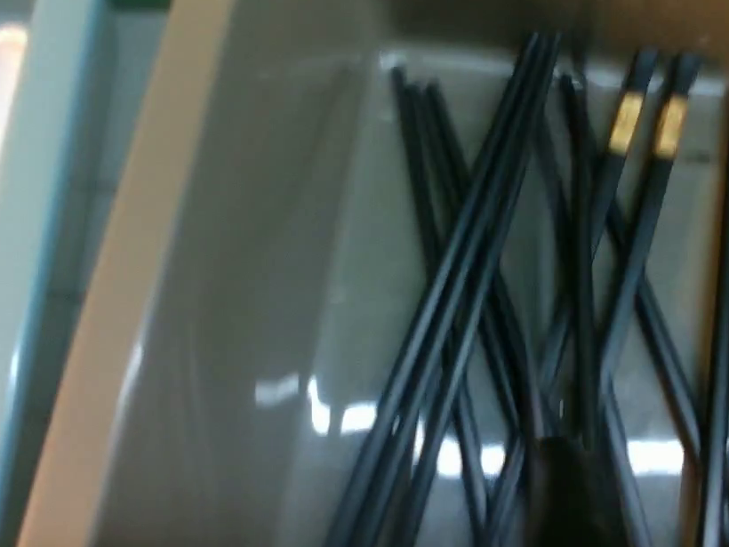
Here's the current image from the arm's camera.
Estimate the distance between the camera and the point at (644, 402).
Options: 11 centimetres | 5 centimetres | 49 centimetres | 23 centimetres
23 centimetres

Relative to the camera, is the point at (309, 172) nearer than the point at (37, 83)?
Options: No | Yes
No

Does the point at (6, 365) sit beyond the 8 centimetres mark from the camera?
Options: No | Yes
Yes

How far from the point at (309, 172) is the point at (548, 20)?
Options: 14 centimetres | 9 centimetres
9 centimetres

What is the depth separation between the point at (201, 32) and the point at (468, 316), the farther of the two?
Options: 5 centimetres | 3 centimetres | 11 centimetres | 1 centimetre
5 centimetres

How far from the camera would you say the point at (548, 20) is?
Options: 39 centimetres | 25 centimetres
25 centimetres

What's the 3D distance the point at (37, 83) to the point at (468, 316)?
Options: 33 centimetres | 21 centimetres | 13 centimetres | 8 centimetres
13 centimetres

